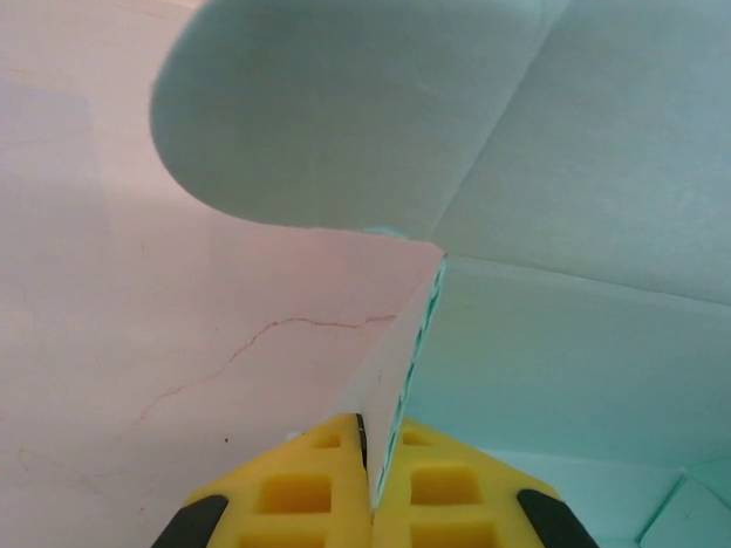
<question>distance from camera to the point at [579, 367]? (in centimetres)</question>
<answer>roughly 10.3 centimeters</answer>
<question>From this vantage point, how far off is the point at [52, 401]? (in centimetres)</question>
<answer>roughly 15.7 centimeters</answer>
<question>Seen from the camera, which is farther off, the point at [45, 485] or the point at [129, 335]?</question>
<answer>the point at [129, 335]</answer>
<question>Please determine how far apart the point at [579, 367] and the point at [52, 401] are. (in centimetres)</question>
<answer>roughly 16.6 centimeters</answer>
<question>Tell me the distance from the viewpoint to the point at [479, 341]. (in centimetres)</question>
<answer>roughly 9.5 centimeters</answer>
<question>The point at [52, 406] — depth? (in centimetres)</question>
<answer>roughly 15.6 centimeters</answer>
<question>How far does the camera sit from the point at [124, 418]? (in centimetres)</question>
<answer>roughly 16.0 centimeters</answer>
